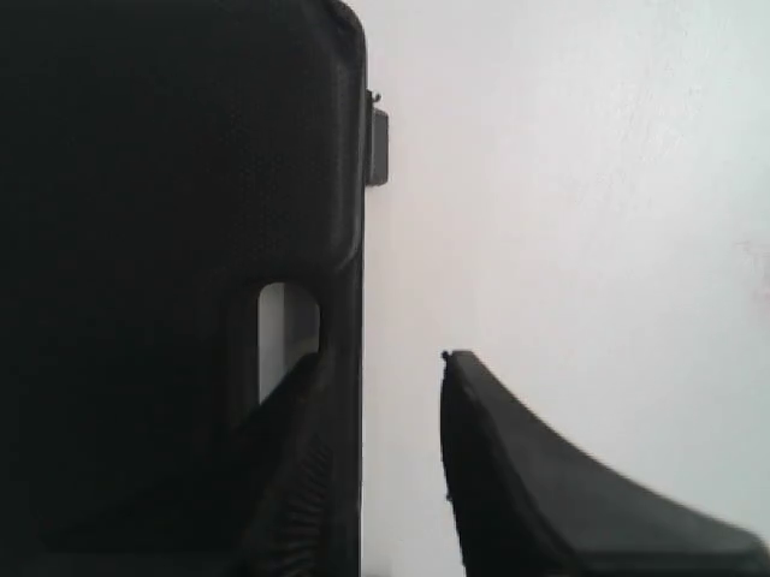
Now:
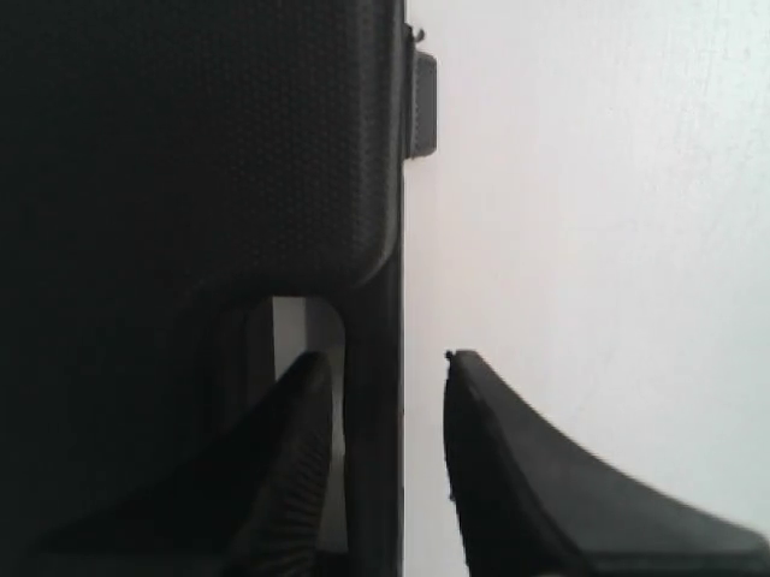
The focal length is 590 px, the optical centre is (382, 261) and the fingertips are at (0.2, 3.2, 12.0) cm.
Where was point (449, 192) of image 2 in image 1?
[400, 213]
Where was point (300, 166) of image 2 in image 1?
[289, 183]
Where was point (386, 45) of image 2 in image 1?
[356, 104]
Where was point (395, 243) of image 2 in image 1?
[359, 244]
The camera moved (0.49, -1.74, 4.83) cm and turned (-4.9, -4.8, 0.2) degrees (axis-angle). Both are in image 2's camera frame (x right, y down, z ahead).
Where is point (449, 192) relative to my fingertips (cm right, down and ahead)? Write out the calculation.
In image 1: (400, 213)
Lens distortion: small
Without the rotation = (400, 213) rotated by (4.9, 4.8, -0.2) degrees = (450, 161)
Shift in y = 161 − 192 = -31 px
Pixels from centre = 161 − 261 = -100 px
Depth = (focal length × move down − pixels from centre × move ahead) ÷ shift = (590 × (-1.74) − (-100) × 4.83) ÷ (-31) = (-1026.6 − (-483)) ÷ (-31) = -543.6 ÷ (-31) = 17.5 cm
Right of the camera = (x − centre x) × depth ÷ focal length = (449 − 382) × 17.5 ÷ 590 = 2.0 cm
Down from the camera = (y − centre y) × depth ÷ focal length = (192 − 261) × 17.5 ÷ 590 = -2.0 cm
Offset = (right, down, depth) − fingertips = (2.0, -2.0, 17.5) − (0.2, 3.2, 12.0) = (1.8, -5.2, 5.5) cm
Would the fingertips close on that exact spot? no
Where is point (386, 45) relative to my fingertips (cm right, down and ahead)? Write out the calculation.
In image 1: (356, 104)
Lens distortion: small, but the parallax is too slight for a reliable depth
Depth ≈ 11.2 cm
Right of the camera = (x − centre x) × depth ÷ focal length = (386 − 382) × 11.2 ÷ 590 = 0.1 cm
Down from the camera = (y − centre y) × depth ÷ focal length = (45 − 261) × 11.2 ÷ 590 = -4.1 cm
Offset = (right, down, depth) − fingertips = (0.1, -4.1, 11.2) − (0.2, 3.2, 12.0) = (-0.1, -7.3, -0.8) cm
Would the fingertips close on that exact spot? no
